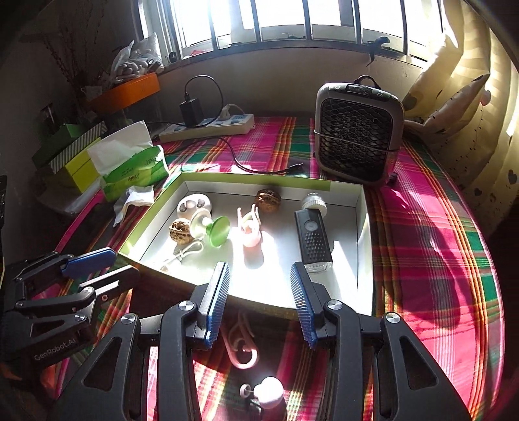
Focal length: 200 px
Query: distance camera the white earbud case @ (x=194, y=205)
Tell me briefly.
Result: 23.0 cm.
Query: distance camera the pink hook @ (x=242, y=348)
Tell me briefly.
Result: 12.5 cm.
Query: distance camera the black flashlight @ (x=313, y=238)
Tell me briefly.
Result: 17.3 cm.
Query: distance camera the green tissue pack @ (x=135, y=168)
Tell me briefly.
Result: 30.3 cm.
Query: distance camera the power strip @ (x=208, y=128)
Tell me briefly.
Result: 42.1 cm.
Query: distance camera the green-and-white spool @ (x=212, y=228)
Tell me briefly.
Result: 19.0 cm.
Query: What is the depth value of the pink clip @ (x=250, y=227)? Tell me briefly.
Result: Estimated at 20.3 cm.
Query: Give the depth of the shallow box @ (x=365, y=227) relative to the camera. Tell me briefly.
Result: Depth: 16.8 cm.
